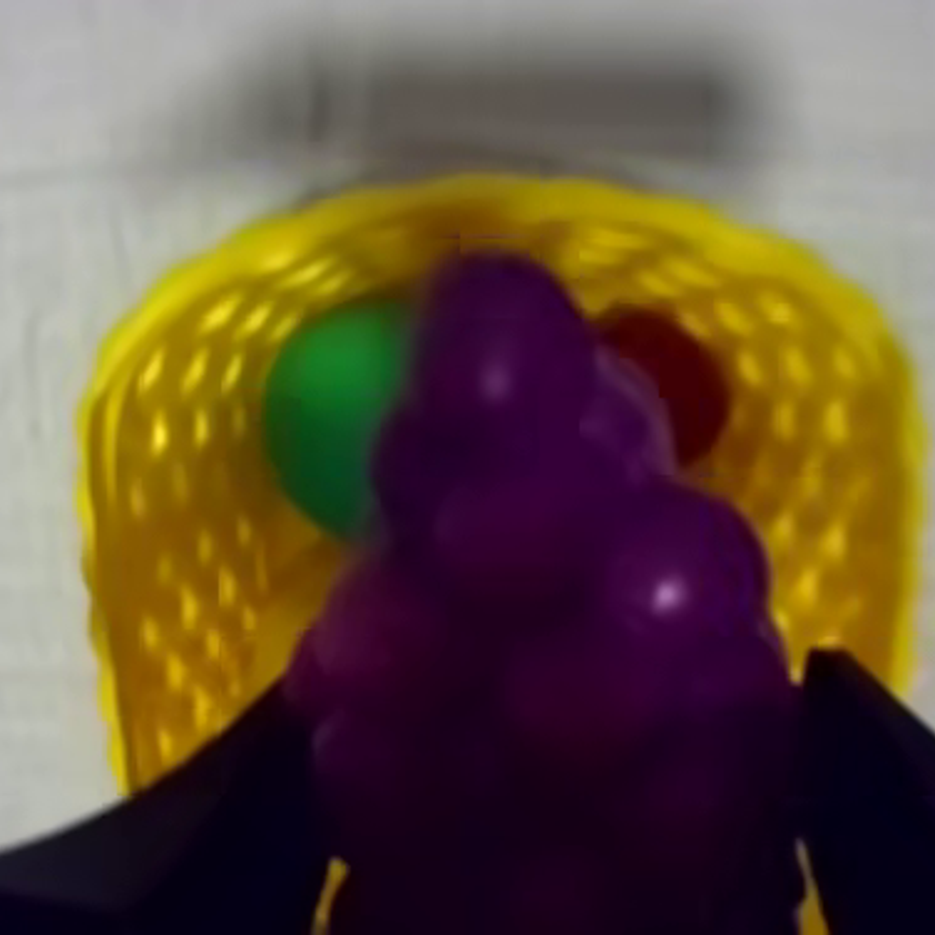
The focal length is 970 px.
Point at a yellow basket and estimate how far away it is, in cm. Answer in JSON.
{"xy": [210, 563], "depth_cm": 22.5}
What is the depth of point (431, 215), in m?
0.19
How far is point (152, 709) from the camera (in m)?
0.20
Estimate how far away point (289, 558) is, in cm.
25.3
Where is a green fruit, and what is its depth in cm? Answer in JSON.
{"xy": [339, 369], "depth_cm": 22.4}
